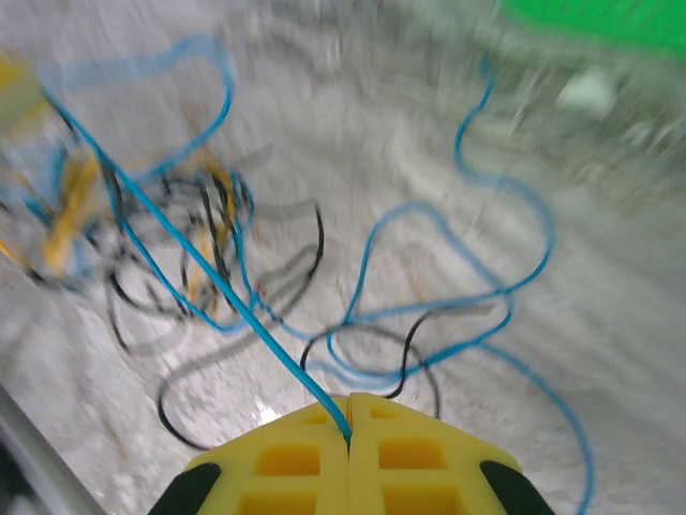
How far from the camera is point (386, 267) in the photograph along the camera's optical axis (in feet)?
0.635

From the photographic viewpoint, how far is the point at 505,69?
194 millimetres

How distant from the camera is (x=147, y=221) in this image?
256 mm

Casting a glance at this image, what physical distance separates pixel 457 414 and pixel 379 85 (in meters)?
0.163

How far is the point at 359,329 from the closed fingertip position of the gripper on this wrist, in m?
0.098

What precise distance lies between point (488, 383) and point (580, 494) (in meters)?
0.047

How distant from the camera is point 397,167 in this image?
0.203 m

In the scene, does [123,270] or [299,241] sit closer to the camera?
[299,241]

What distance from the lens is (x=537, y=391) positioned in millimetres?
160

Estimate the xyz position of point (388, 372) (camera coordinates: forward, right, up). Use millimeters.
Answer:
(183, 19, -50)

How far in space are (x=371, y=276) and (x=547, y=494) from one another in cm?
10.9

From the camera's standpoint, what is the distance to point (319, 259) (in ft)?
0.679

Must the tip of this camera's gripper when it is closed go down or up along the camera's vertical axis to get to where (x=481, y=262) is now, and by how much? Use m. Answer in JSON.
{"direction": "up", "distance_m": 0.034}

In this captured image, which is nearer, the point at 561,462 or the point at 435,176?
the point at 561,462

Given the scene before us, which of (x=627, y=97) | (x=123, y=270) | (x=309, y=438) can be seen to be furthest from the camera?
(x=123, y=270)

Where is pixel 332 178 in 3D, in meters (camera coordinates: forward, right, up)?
(0.215, -0.006, 0.041)

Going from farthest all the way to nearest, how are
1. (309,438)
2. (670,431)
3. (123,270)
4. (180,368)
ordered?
(123,270), (180,368), (670,431), (309,438)

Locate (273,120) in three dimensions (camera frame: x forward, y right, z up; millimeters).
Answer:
(237, -40, 78)

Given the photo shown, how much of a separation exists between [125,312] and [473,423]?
0.200 m

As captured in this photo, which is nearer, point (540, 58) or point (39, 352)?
point (540, 58)

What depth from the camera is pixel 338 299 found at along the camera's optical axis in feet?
0.652

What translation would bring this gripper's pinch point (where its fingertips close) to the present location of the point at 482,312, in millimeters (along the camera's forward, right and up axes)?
(81, 57, 13)

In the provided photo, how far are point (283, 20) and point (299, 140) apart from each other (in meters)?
0.084

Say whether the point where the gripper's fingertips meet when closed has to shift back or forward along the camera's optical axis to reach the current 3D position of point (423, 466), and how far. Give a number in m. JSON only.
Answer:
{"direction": "back", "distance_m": 0.020}

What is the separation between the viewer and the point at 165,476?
21.1 centimetres

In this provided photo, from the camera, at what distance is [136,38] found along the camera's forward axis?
30.1 cm

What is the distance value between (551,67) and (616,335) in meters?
0.119
